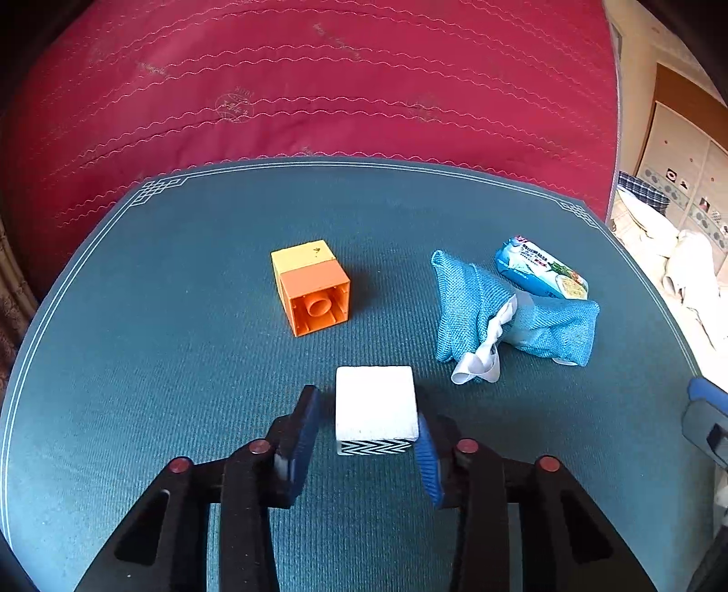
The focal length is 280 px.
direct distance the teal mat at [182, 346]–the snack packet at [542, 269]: 25.0 centimetres
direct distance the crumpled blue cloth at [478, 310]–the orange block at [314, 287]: 7.9 centimetres
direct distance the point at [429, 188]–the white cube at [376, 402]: 27.0 centimetres
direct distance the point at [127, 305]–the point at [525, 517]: 24.8 centimetres
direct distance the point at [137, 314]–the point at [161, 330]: 3.2 centimetres
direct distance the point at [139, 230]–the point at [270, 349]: 22.1 centimetres
